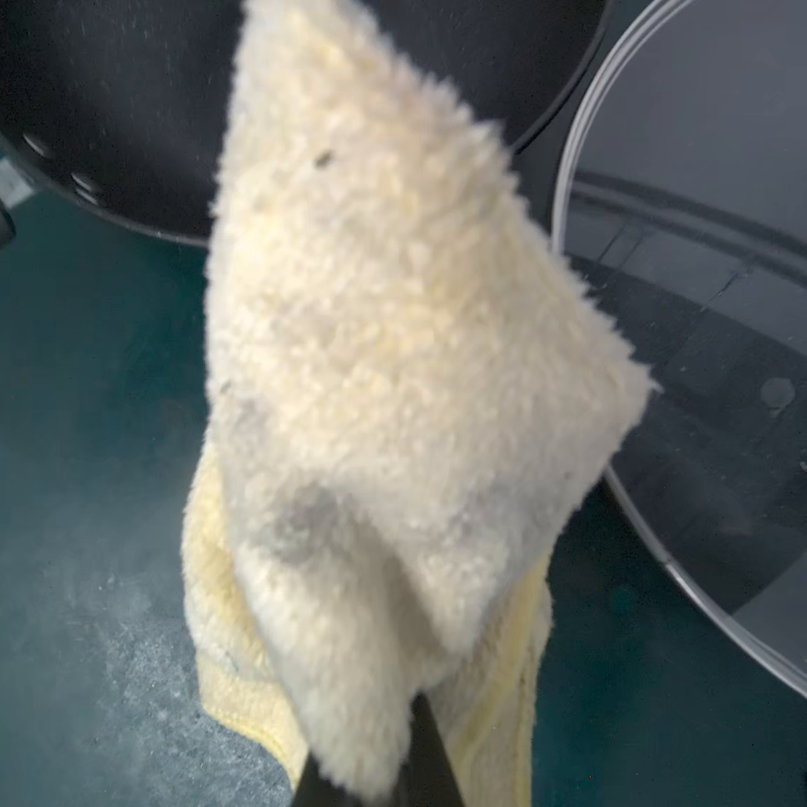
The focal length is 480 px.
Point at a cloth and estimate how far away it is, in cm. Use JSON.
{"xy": [426, 391], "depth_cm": 5.9}
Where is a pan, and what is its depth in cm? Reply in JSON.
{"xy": [93, 81], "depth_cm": 24.2}
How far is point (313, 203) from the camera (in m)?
0.055
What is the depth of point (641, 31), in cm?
18.1
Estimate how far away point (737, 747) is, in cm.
22.6
